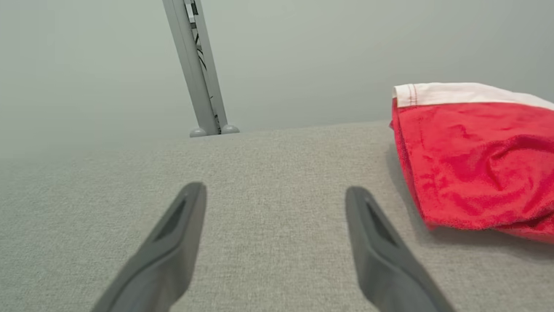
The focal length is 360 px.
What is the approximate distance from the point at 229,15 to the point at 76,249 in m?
0.484

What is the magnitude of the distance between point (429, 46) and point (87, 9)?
0.614 m

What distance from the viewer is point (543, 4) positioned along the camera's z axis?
586mm

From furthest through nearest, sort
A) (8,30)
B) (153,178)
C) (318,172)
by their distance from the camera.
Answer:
(8,30), (153,178), (318,172)

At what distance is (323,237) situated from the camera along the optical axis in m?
0.264

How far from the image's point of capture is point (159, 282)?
0.073 meters

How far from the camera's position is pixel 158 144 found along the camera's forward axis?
0.463 m

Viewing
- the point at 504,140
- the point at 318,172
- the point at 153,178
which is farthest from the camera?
the point at 153,178

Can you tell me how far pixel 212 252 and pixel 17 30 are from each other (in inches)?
26.51

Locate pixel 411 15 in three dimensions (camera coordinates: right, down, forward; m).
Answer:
(0.229, -0.239, 0.614)

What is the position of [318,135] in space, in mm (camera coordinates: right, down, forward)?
(48, -24, 426)

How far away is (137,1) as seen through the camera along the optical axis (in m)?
0.634

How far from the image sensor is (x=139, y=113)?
0.746 m

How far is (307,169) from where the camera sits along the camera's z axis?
1.142 feet

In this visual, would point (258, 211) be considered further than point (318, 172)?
No

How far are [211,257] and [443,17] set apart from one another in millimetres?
575

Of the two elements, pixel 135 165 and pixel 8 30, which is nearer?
pixel 135 165

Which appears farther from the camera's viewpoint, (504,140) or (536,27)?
(536,27)

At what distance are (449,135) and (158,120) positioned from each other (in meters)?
0.612

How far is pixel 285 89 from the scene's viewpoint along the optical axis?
70.2 cm

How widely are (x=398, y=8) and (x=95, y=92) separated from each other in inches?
23.58

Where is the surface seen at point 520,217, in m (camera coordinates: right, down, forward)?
(0.154, 0.039, 0.220)

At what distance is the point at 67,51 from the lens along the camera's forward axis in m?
0.686
